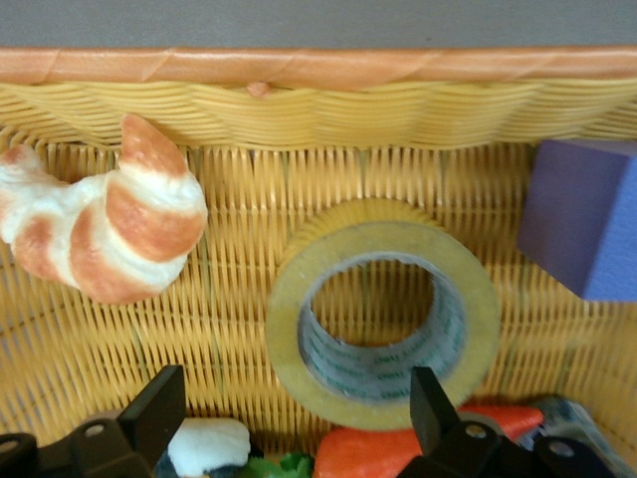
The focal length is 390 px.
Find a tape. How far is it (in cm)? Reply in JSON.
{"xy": [354, 385], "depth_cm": 20.5}
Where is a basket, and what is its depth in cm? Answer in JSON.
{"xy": [286, 133], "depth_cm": 18.5}
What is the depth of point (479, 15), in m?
0.188
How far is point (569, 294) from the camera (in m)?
0.225
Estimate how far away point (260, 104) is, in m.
0.155
